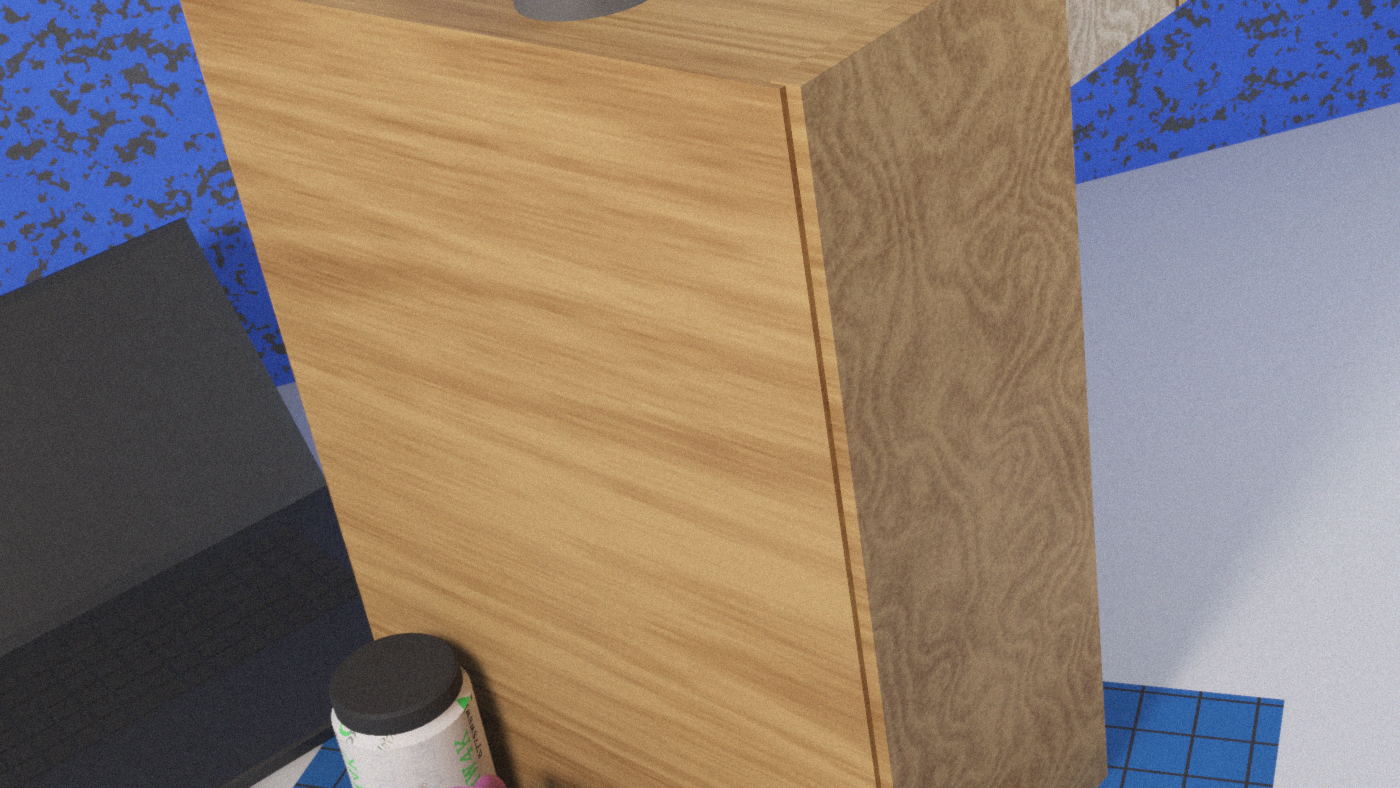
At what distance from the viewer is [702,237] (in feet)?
2.488

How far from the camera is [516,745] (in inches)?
42.23

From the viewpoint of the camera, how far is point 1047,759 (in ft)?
3.210

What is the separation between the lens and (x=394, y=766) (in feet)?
3.322

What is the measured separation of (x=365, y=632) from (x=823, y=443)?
0.545 m

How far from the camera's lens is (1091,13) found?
2.879 feet

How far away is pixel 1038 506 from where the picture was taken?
90.5 cm

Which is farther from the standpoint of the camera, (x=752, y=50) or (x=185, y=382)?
(x=185, y=382)

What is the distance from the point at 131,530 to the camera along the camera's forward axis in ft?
4.333

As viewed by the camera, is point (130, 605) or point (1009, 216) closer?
point (1009, 216)

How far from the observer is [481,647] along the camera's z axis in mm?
1043

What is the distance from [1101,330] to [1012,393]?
59.6 centimetres

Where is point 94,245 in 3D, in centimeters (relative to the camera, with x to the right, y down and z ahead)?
(-45.7, -11.2, 145.7)

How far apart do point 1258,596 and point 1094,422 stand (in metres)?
0.217

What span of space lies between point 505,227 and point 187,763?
1.566 ft

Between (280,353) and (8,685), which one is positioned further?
(280,353)

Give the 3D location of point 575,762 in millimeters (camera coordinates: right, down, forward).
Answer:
(-67, 198, 1038)
